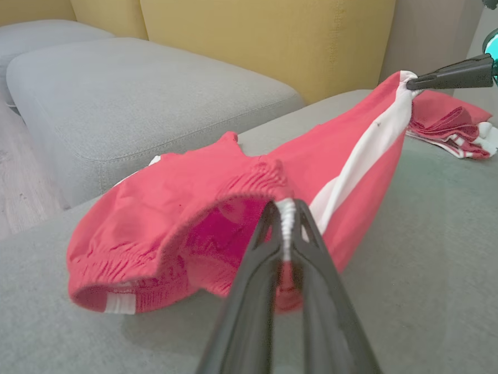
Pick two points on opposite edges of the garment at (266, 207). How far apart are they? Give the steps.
Real size ~ 20.9 cm
Edges: (70, 276), (398, 161)
Size in pixels = sqrt((398 - 70)**2 + (276 - 161)**2) = 348 px
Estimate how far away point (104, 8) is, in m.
1.502
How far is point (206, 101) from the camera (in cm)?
58.5
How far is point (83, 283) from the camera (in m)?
0.140
